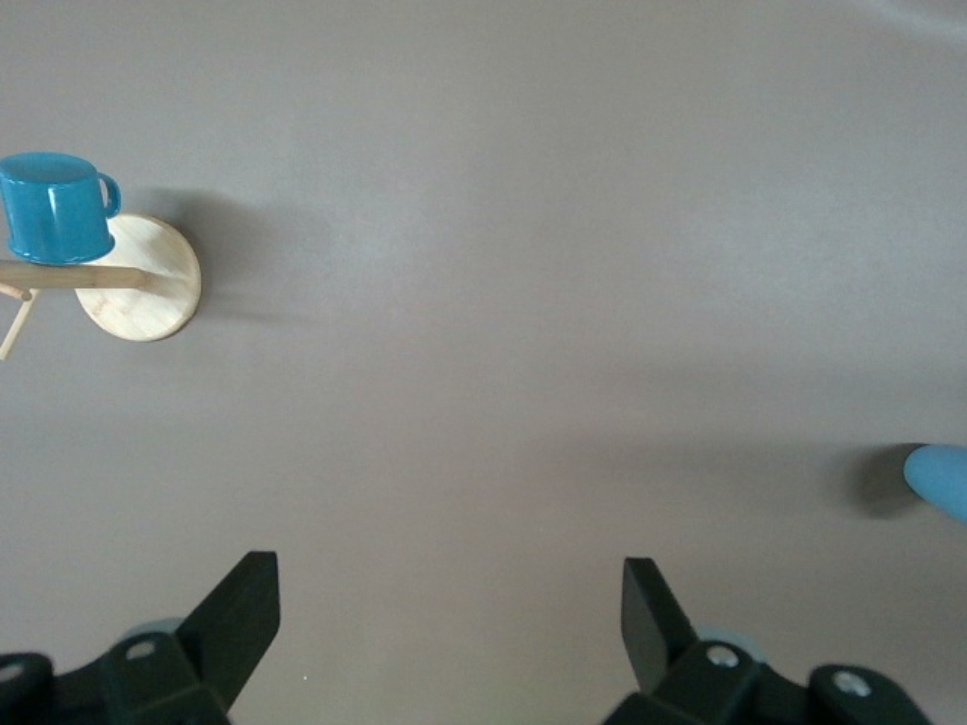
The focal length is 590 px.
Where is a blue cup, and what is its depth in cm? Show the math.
Position in the image: (58, 212)
Endpoints: (60, 154), (60, 265)
Apparent size = 265 - 154 = 111 px
Actual size: about 8.9 cm
Distance from the camera = focal length * actual size / apparent size = 590 * 8.9 / 111 = 47.3 cm
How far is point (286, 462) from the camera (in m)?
0.64
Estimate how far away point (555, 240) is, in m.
0.60
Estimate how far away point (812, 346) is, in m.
0.61
